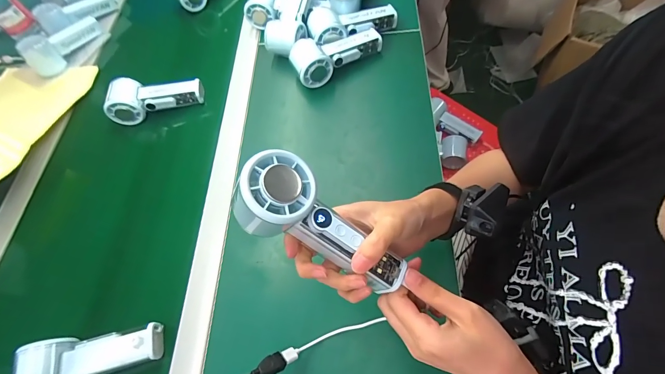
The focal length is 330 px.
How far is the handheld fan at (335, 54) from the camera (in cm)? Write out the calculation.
Edges: (295, 70), (374, 28)
Actual size ~ 14.6 cm
Size in pixels = sqrt((374 - 295)**2 + (70 - 28)**2) = 89 px
Depth = focal length * actual size / size in pixels = 330 * 14.6 / 89 = 54.1 cm
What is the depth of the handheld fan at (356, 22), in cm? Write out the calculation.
Edges: (307, 30), (396, 11)
Actual size ~ 15.6 cm
Size in pixels = sqrt((396 - 307)**2 + (30 - 11)**2) = 91 px
Depth = focal length * actual size / size in pixels = 330 * 15.6 / 91 = 56.6 cm
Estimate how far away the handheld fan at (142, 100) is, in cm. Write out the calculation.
Edges: (104, 100), (203, 102)
Actual size ~ 16.6 cm
Size in pixels = sqrt((203 - 104)**2 + (102 - 100)**2) = 99 px
Depth = focal length * actual size / size in pixels = 330 * 16.6 / 99 = 55.3 cm
